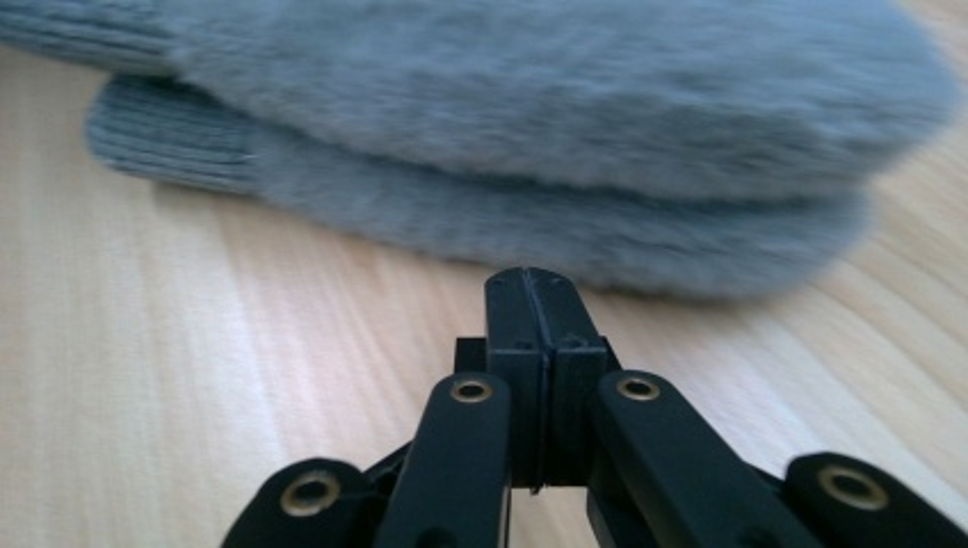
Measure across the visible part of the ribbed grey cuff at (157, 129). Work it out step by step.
Physical span ≈ 5.0 cm
Edges: (90, 117), (247, 145)
Apparent span = √((247 − 90)² + (145 − 117)²) = 159 px
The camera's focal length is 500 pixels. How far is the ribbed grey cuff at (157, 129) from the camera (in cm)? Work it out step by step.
Depth = focal length × physical span / apparent span = 500 × 5.0 / 159 = 15.7 cm
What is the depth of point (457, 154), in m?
0.120
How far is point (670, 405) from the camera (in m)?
0.065
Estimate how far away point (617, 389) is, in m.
0.068
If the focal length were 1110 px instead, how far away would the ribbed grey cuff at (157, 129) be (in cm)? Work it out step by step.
Depth = focal length × physical span / apparent span = 1110 × 5.0 / 159 = 34.9 cm
